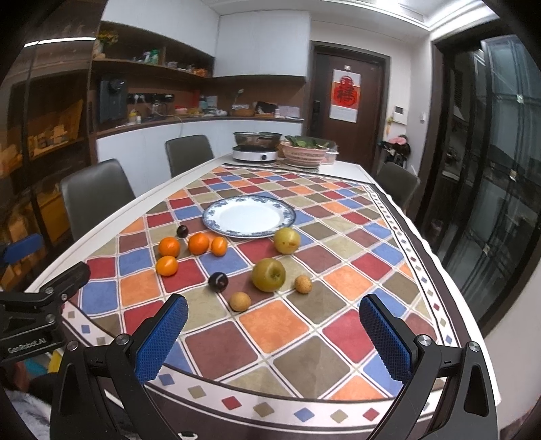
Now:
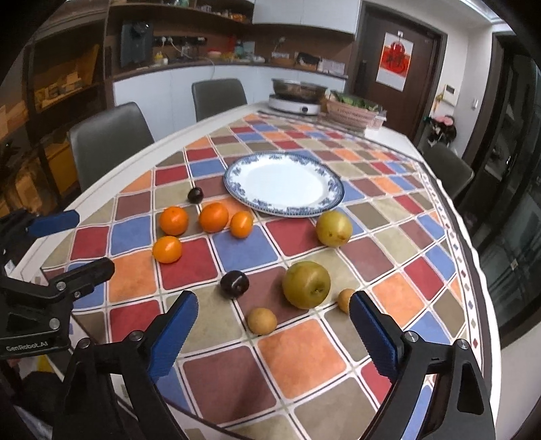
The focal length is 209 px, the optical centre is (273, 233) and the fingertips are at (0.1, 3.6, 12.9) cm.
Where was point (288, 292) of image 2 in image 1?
[256, 280]
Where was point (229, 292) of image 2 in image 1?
[214, 287]
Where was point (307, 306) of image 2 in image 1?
[271, 288]
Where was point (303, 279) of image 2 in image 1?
[264, 268]
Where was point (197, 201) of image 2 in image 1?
[184, 236]
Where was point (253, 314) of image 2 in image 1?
[232, 296]
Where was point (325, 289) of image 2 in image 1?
[281, 274]
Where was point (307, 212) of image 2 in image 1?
[267, 233]
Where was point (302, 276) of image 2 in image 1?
[263, 266]
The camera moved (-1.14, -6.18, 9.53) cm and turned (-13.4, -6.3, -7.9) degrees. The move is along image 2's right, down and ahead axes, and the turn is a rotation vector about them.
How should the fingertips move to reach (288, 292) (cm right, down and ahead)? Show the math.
In image 1: (256, 280)
Lens distortion: small
With the camera's turn undone = (256, 280) rotated by (13.4, 6.3, 7.9) degrees = (276, 229)
Parallax in y = 229 - 292 = -63 px
Pixels from centre = 229 - 233 = -4 px
Depth = (focal length · move down - pixels from centre · move ahead) / parallax = (209 · (-6.18) - (-4) · 9.53) / (-63) = (-1291.62 - (-38.12)) / (-63) = -1253.5 / (-63) = 19.9 cm
Right of the camera ≈ 1.5 cm
Down from the camera ≈ 5.8 cm
From the fingertips = (right, down, depth) - fingertips = (1.5, 5.8, 19.9) - (0.1, 3.6, 12.9) = (1.4, 2.2, 7.0) cm
Between the fingers? no
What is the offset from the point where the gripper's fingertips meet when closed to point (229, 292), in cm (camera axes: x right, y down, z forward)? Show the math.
In image 1: (214, 287)
Lens distortion: small
With the camera's turn undone = (214, 287) rotated by (13.4, 6.3, 7.9) degrees = (236, 230)
Parallax in y = 230 - 292 = -62 px
Pixels from centre = 230 - 233 = -3 px
Depth = (focal length · move down - pixels from centre · move ahead) / parallax = (209 · (-6.18) - (-3) · 9.53) / (-62) = (-1291.62 - (-28.59)) / (-62) = -1263.03 / (-62) = 20.4 cm
Right of the camera ≈ -4.5 cm
Down from the camera ≈ 6.0 cm
From the fingertips = (right, down, depth) - fingertips = (-4.5, 6.0, 20.4) - (0.1, 3.6, 12.9) = (-4.6, 2.4, 7.5) cm
Between the fingers? no
